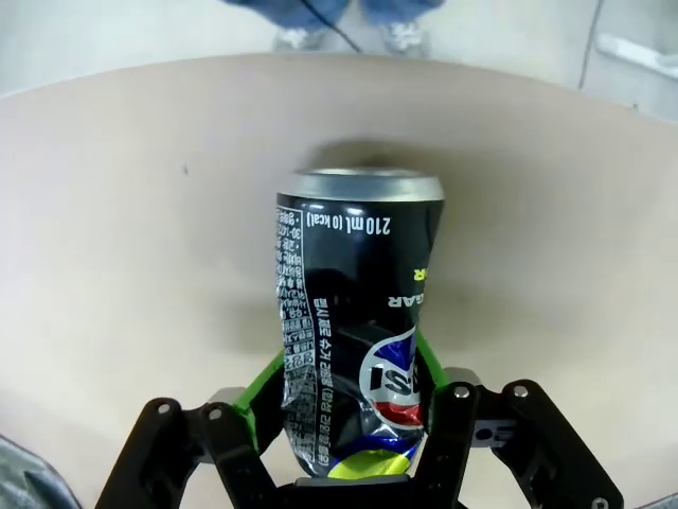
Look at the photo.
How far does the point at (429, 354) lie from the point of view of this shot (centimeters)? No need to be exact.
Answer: The camera is 12 centimetres from the point at (429, 354).
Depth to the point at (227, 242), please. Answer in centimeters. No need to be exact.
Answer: It's 15 centimetres away.
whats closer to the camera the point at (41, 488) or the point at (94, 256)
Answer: the point at (94, 256)
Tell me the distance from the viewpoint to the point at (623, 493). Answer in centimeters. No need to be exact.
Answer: 19 centimetres.
